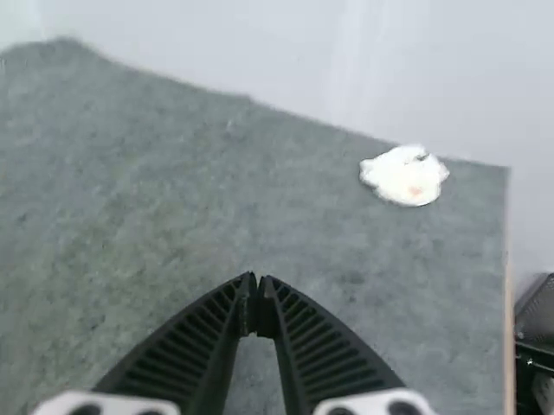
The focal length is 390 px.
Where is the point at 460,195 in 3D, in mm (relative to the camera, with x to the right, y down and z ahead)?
(146, -10, 326)

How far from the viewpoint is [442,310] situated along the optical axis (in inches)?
9.79

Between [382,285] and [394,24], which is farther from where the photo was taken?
[394,24]

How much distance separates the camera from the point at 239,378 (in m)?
0.213

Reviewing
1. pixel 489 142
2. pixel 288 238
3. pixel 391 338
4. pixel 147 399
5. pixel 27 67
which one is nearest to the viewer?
pixel 147 399

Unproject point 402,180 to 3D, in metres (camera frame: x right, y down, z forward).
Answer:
(0.098, -0.023, 0.325)

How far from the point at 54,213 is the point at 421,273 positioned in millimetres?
265

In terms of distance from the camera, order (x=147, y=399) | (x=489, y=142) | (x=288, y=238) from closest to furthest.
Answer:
(x=147, y=399)
(x=288, y=238)
(x=489, y=142)

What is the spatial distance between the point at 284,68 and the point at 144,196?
191 mm

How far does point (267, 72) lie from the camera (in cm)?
40.0

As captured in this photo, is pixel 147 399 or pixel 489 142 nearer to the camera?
pixel 147 399

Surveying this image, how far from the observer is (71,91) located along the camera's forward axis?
1.323 feet

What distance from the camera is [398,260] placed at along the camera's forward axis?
0.274 meters

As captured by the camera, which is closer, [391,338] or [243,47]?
[391,338]

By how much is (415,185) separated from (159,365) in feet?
0.917

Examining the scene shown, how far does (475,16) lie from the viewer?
30.5 centimetres

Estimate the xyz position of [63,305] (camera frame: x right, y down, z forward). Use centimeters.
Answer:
(-13.3, 5.9, 23.6)

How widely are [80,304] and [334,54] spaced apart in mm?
290

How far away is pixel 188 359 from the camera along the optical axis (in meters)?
0.089

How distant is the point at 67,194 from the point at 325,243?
199 millimetres

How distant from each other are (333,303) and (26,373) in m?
0.175

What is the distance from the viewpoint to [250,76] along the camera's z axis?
41.2 centimetres

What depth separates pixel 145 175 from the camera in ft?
1.052
